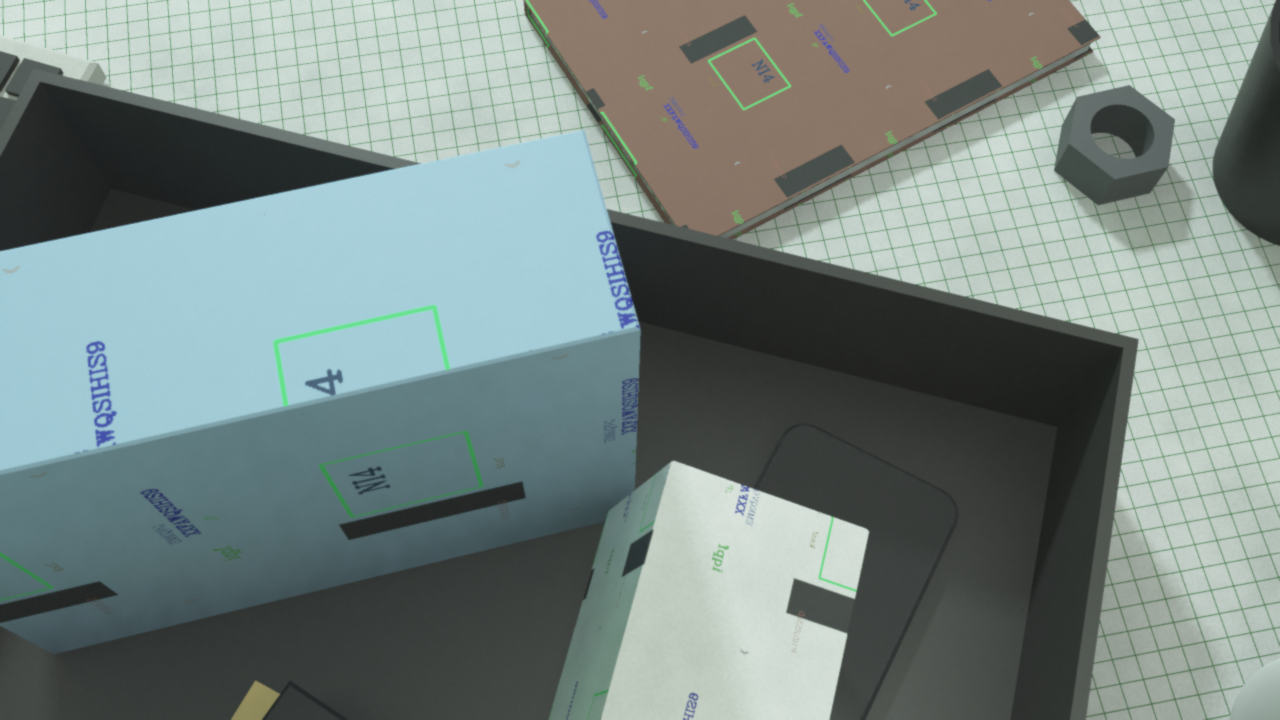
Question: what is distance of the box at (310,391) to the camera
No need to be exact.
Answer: 13 inches

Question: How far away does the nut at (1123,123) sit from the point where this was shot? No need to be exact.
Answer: 22 inches

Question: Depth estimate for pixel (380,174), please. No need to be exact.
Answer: 14 inches

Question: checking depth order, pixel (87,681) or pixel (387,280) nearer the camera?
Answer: pixel (387,280)

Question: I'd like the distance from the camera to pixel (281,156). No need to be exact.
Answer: 19 inches

